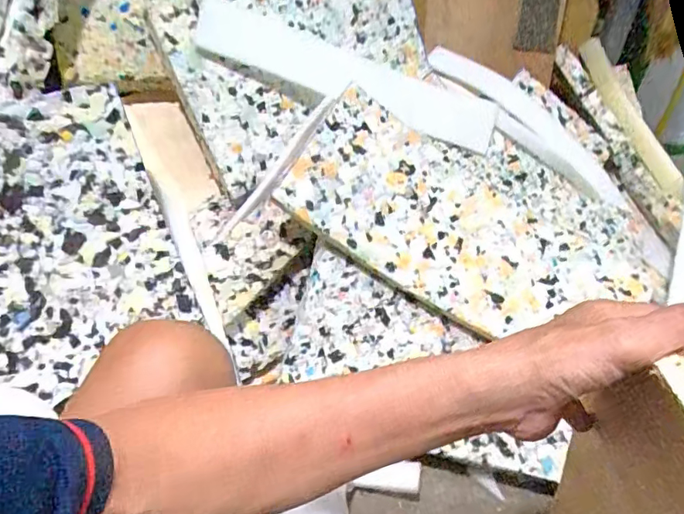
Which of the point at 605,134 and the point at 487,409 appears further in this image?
the point at 605,134

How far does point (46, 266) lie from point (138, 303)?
0.360 ft

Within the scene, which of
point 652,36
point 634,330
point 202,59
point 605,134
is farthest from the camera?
point 652,36

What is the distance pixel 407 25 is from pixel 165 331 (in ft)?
2.34

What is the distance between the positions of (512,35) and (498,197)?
0.47m

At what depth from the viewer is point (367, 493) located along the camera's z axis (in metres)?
0.68

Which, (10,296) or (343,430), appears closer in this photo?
(343,430)

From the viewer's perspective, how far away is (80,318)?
0.61m

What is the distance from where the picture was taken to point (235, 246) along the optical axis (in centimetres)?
75.3

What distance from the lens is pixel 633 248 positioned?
2.640 ft

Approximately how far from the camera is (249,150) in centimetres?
76.6

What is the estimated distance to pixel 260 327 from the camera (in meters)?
0.77

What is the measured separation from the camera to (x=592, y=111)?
3.176ft

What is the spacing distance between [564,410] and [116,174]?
546 millimetres

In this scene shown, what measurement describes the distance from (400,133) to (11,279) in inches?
20.91

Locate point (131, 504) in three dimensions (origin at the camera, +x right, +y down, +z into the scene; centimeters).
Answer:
(-11.2, 13.1, 26.8)

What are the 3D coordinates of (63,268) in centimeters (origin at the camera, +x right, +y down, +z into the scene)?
(-33.0, 1.3, 59.6)

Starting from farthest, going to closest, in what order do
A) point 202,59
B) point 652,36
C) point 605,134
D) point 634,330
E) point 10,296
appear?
point 652,36 → point 605,134 → point 202,59 → point 10,296 → point 634,330

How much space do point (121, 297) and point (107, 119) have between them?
214 millimetres

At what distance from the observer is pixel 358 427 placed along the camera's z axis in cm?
27.5

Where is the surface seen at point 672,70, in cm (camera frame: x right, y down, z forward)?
(72.2, -40.9, 110.2)

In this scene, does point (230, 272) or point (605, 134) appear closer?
point (230, 272)

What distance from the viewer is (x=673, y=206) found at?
2.863 feet
